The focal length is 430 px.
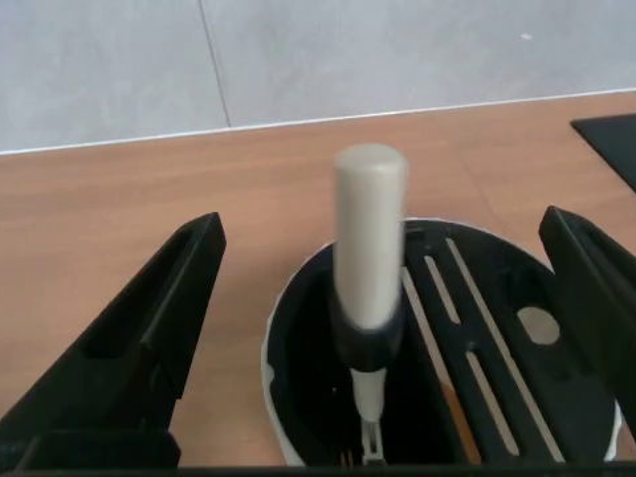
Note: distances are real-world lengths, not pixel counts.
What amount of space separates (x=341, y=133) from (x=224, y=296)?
32.7cm

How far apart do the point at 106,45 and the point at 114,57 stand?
0.02 meters

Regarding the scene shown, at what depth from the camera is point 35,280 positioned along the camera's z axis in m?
0.46

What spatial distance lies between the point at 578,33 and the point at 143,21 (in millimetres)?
648

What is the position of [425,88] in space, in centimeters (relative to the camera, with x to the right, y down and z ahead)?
(17.5, -24.4, 69.1)

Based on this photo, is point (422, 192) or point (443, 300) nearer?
point (443, 300)

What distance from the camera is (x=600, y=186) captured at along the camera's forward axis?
0.56m

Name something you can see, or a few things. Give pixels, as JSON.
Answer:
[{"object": "holder", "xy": [277, 331]}, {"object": "cream handle", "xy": [369, 239]}]

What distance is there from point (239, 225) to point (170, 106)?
0.26 m

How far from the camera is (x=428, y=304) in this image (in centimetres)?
18.9

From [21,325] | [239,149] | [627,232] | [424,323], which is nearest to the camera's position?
[424,323]

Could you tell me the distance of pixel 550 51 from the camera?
0.68 metres

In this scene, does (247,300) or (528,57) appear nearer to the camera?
(247,300)

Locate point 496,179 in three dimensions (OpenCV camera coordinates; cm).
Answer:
(24.4, -8.1, 57.4)

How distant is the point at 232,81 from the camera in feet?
2.11

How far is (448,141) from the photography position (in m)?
0.64

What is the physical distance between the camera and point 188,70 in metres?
0.62

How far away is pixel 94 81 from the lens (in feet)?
2.02
